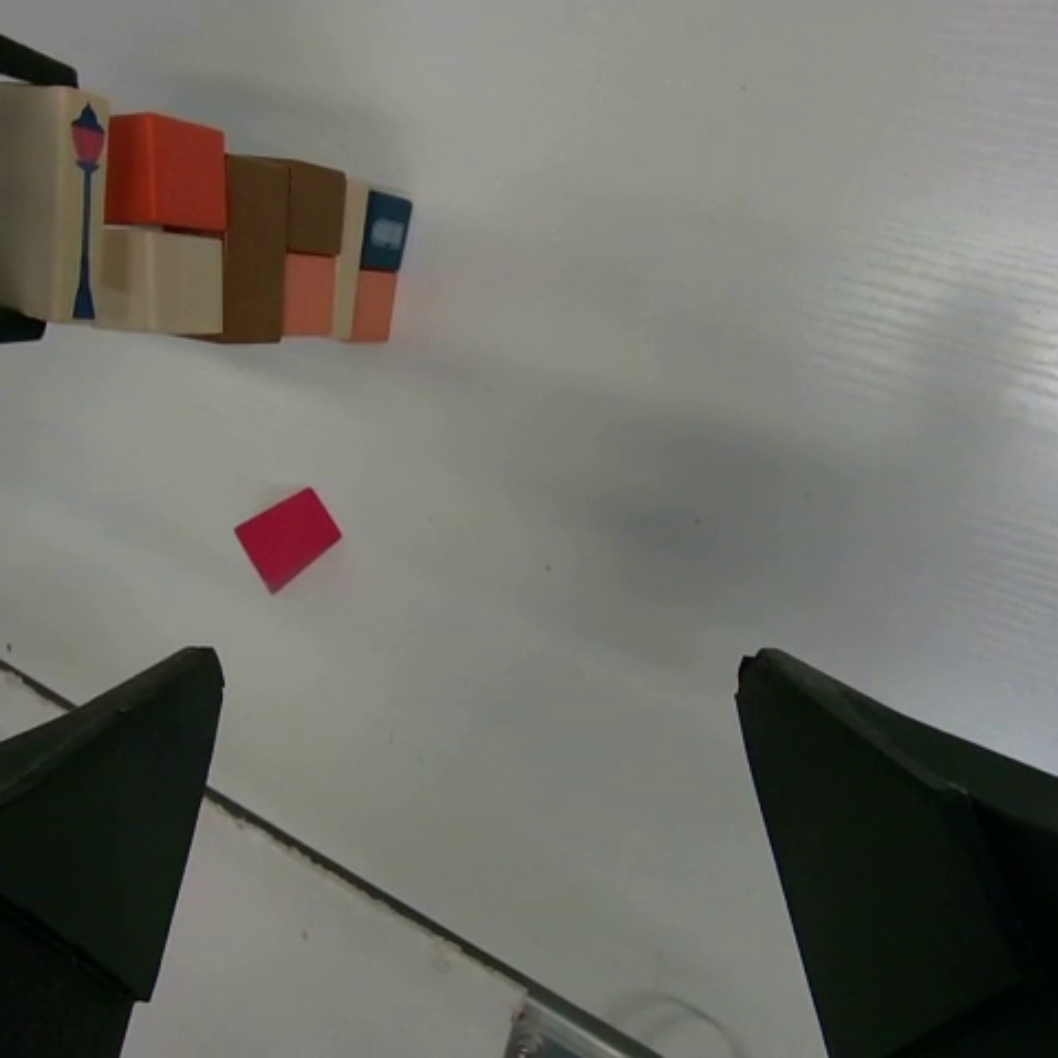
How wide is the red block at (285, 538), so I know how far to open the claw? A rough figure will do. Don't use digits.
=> forty millimetres
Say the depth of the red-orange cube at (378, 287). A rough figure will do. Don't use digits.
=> three hundred fifty-nine millimetres
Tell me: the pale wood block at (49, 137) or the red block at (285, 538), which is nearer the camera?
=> the pale wood block
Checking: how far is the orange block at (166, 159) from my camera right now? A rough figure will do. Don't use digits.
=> two hundred forty-eight millimetres
